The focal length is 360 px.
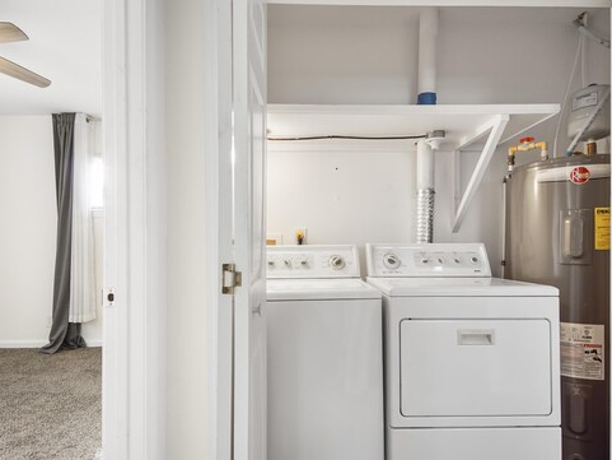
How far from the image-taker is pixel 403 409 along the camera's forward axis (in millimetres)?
1430

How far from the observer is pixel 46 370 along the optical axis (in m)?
3.12

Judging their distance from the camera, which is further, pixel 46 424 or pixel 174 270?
pixel 46 424

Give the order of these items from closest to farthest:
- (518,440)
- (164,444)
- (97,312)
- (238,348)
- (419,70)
(238,348) → (164,444) → (518,440) → (419,70) → (97,312)

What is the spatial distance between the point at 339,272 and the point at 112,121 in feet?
4.36

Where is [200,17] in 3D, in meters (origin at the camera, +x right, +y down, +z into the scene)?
(-0.30, -0.61, 1.05)

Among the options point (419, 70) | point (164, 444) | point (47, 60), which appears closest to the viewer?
point (164, 444)

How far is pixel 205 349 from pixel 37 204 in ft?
12.2

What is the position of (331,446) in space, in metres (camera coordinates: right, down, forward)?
(0.11, 0.88, 1.47)

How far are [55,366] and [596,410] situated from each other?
385 cm

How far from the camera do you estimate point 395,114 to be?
178 cm

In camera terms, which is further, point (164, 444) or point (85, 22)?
point (85, 22)

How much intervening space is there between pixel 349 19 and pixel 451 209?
1.32 metres

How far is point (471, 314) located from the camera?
1.45 metres

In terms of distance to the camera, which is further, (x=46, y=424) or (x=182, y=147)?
(x=46, y=424)

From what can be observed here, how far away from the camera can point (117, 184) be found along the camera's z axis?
952 millimetres

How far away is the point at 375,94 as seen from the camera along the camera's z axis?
2180mm

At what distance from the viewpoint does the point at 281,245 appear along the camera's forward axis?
217cm

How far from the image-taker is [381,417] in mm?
1469

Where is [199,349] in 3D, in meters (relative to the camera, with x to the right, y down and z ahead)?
(-0.30, 0.34, 1.03)

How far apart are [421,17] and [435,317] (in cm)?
172

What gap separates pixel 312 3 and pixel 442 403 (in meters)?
1.76

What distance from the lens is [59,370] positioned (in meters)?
3.12
